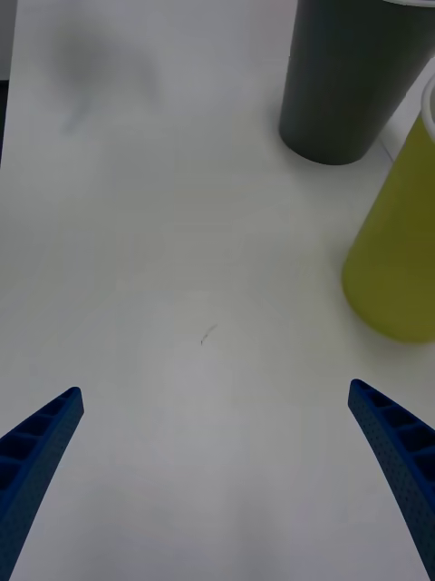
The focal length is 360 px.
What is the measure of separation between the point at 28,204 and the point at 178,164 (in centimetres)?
21.6

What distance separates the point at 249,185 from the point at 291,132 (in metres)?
0.117

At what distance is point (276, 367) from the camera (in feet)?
1.299

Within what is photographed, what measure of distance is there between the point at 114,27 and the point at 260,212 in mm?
520

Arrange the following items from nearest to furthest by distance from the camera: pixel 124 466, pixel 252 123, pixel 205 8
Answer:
1. pixel 124 466
2. pixel 252 123
3. pixel 205 8

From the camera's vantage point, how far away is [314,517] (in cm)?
33.0

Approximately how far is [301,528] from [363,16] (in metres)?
0.514

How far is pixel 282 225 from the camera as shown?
0.492 meters

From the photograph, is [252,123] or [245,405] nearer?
[245,405]

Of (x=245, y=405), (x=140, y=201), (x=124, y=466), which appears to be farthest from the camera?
(x=140, y=201)

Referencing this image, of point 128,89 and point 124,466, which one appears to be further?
point 128,89

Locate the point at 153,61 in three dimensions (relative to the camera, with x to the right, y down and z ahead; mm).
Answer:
(-111, -428, 651)

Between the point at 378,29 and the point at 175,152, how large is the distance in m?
0.296

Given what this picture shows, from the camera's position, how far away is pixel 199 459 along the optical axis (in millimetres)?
345

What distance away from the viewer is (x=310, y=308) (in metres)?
0.434

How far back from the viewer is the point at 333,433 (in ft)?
1.203

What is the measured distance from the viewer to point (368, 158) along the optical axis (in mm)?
577

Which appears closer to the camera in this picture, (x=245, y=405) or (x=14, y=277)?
(x=245, y=405)

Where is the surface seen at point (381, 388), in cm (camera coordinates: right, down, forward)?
(18.5, 10.5, 39.2)

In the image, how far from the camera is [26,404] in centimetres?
34.6

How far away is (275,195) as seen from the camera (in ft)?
1.701

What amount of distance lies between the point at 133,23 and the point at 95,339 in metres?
0.672

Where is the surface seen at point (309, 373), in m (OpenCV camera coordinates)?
(0.106, 0.089, 0.396)
